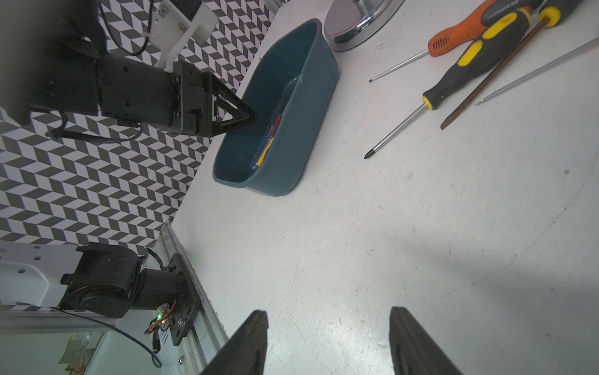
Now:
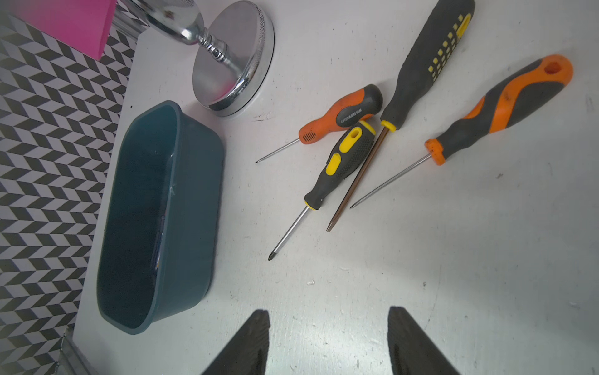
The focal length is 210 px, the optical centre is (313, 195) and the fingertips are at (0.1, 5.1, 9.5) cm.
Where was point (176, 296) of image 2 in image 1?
[272, 178]
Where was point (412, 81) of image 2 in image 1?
out of view
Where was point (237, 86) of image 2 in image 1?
[362, 22]
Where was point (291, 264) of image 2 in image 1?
[388, 161]
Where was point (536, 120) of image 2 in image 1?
out of view
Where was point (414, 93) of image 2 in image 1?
out of view
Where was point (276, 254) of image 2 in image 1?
[375, 153]
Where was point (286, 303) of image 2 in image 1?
[374, 195]
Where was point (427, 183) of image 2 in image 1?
[591, 71]
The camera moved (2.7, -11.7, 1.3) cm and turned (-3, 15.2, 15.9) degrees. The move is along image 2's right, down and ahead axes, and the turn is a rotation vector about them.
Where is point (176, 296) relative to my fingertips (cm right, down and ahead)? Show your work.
Same point in image 1: (272, 178)
Lens distortion: small
Corrected for the turn = (272, 178) rotated by (3, -15.2, -15.9) degrees = (205, 186)
Disparity in y = 186 - 296 = -110 px
Pixels from centre = 186 - 195 = -9 px
Depth = (focal length * move down - pixels from centre * move ahead) / disparity = (210 * (-11.7) - (-9) * 1.3) / (-110) = (-2457 - (-11.7)) / (-110) = -2445.3 / (-110) = 22.2 cm
Right of the camera ~ -14.7 cm
Down from the camera ~ 10.1 cm
Offset = (right, down, depth) - fingertips = (-14.7, 10.1, 22.2) - (0.1, 5.1, 9.5) = (-14.8, 5.0, 12.7) cm
Between the fingers? no
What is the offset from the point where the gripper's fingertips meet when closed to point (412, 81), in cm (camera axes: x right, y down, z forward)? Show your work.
Same point in image 1: out of view, so can't triangulate
Estimated depth ~ 14.9 cm
Right of the camera ~ 7.0 cm
Down from the camera ~ -7.6 cm
Offset = (right, down, depth) - fingertips = (7.0, -7.6, 14.9) - (0.1, 5.1, 9.5) = (6.9, -12.7, 5.4) cm
Between the fingers? no
